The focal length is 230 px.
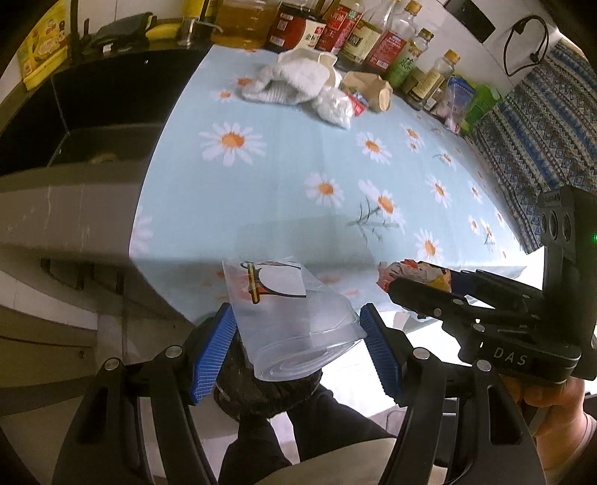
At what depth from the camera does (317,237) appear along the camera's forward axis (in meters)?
0.192

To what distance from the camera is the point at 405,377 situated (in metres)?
0.065

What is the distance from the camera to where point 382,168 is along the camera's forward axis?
0.876 ft

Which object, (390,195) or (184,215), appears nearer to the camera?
(184,215)

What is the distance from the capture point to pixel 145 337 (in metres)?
0.751

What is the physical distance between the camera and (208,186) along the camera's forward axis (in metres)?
0.173

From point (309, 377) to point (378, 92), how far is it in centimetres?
58.5

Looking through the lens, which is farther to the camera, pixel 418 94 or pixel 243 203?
pixel 418 94

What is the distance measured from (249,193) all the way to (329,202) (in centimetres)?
7.4

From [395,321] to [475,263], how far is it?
0.832 meters

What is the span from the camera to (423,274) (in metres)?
0.139

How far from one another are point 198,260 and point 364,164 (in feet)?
0.698

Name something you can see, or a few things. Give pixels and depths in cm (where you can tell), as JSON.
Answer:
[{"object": "black sink", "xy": [75, 111]}, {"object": "wrapper", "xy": [414, 272], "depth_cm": 14.2}, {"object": "crushed clear plastic cup", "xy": [291, 317]}]

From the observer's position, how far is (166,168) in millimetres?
164

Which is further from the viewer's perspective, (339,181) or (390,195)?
(390,195)

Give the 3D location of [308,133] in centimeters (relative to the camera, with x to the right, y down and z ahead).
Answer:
(1.0, -13.3, 24.3)

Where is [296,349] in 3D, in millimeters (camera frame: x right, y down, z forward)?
(-1, 38, 82)

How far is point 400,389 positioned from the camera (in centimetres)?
6.3
